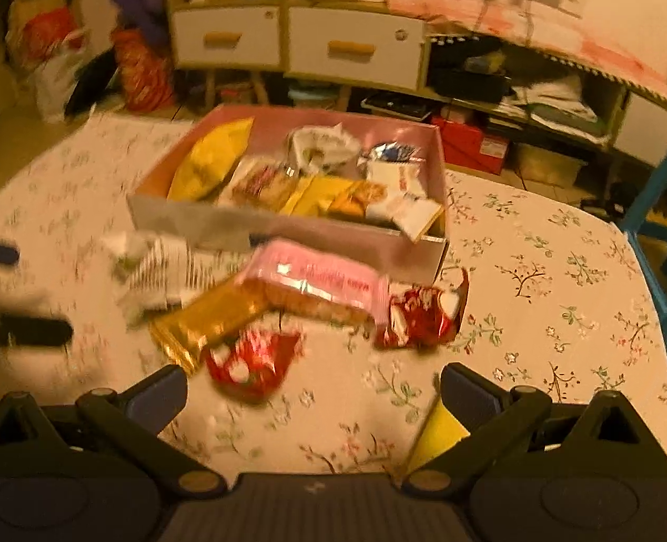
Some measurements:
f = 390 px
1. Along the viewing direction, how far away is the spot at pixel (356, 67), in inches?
37.5 in
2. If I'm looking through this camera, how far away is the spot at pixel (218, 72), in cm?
110.9 cm
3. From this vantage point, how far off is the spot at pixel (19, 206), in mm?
357 mm
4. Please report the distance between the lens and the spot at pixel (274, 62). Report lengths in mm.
1008 mm
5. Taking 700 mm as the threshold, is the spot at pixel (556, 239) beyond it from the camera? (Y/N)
N
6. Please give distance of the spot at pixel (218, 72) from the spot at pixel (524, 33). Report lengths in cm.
91.5 cm
